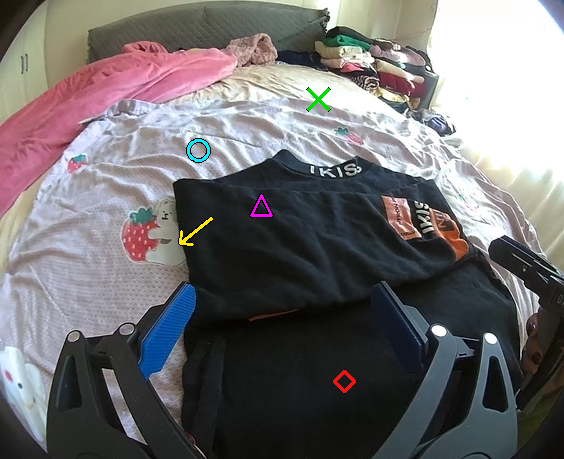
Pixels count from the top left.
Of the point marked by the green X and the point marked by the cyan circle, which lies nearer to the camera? the point marked by the cyan circle
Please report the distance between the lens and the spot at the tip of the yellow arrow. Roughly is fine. 8 in
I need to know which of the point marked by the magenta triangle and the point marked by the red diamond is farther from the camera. the point marked by the magenta triangle
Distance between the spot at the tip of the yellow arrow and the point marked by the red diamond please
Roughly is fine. 7 in
